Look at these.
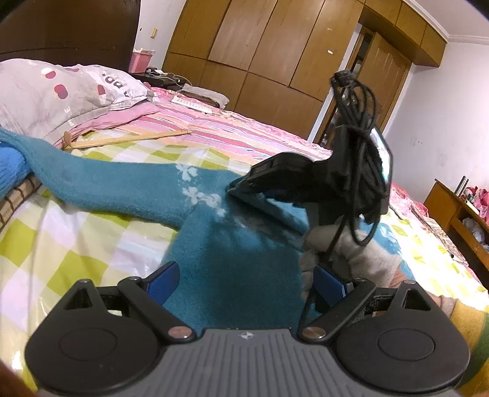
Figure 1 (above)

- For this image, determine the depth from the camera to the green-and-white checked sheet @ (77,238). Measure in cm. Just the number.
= 20.1
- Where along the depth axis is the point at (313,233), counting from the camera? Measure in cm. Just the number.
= 19.1
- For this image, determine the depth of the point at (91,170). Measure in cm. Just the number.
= 27.8
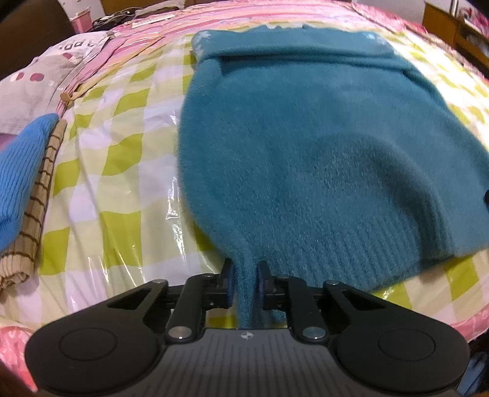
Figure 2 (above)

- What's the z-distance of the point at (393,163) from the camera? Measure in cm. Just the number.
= 17.0
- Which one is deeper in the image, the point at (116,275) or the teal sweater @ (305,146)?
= teal sweater @ (305,146)
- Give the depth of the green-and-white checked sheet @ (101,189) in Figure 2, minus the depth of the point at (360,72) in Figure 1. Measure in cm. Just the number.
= -187.9
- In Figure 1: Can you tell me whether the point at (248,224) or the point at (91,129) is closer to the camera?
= point at (248,224)
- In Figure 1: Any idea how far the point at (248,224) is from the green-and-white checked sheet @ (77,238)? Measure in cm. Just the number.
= 22.3
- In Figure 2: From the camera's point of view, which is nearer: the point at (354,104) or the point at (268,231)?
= point at (268,231)
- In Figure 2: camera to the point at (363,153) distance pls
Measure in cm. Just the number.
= 18.4
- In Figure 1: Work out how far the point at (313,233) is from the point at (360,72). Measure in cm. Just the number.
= 284.4
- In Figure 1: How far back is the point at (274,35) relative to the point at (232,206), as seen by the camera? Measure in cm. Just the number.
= 132.9
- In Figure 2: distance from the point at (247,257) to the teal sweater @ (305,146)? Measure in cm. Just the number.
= 12.0
